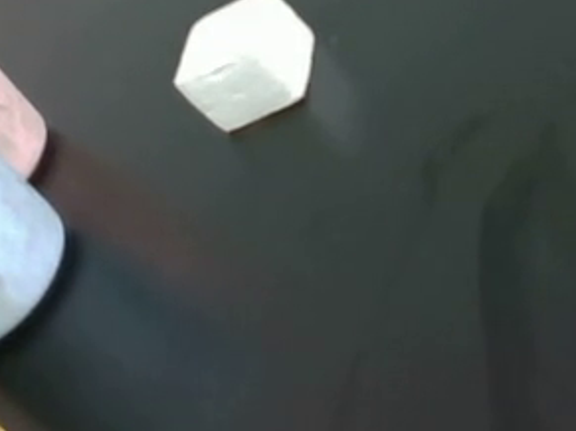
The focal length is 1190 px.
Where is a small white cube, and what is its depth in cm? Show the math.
Position in the image: (244, 66)
Opposite edges: (183, 92), (309, 29)
Apparent size = sqrt((309 - 183)**2 + (92 - 29)**2) = 141 px
Physical size ~ 4.8 cm
Distance = focal length * physical size / apparent size = 1190 * 4.8 / 141 = 40.5 cm
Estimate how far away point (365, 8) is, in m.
0.412
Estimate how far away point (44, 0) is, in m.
0.572
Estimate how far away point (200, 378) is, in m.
0.336
